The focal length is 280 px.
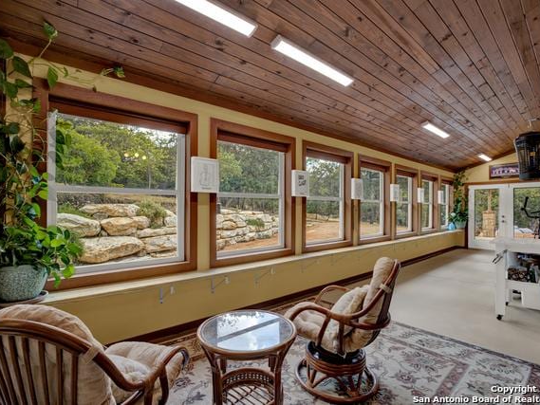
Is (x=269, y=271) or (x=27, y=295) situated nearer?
(x=27, y=295)

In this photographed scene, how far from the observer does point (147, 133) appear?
2.83 metres

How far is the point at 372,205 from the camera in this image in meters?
5.98

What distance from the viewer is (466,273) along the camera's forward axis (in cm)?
584

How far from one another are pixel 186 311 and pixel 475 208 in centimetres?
942

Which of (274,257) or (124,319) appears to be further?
(274,257)

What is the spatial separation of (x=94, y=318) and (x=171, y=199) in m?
1.29

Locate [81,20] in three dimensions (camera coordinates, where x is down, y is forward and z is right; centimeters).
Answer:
(-129, 196, -134)

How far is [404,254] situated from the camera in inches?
252

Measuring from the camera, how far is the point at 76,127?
7.99 feet

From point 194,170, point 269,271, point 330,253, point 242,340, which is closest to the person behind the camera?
point 242,340

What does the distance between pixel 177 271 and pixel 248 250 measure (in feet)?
3.38

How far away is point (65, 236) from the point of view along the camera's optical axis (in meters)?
1.95

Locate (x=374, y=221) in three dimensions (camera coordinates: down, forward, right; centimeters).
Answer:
(40, 603, 219)

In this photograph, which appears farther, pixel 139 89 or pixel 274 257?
pixel 274 257

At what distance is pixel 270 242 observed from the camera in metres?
4.02

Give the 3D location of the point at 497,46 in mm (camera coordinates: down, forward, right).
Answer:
(-1690, 3134, 2454)

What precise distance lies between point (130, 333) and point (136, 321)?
11 cm

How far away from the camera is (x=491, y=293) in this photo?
178 inches

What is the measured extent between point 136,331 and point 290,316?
1.44 metres

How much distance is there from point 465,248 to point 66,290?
1021cm

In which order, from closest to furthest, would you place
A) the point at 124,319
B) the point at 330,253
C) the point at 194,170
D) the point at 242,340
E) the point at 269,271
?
1. the point at 242,340
2. the point at 124,319
3. the point at 194,170
4. the point at 269,271
5. the point at 330,253

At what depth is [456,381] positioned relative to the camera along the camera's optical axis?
7.27 feet
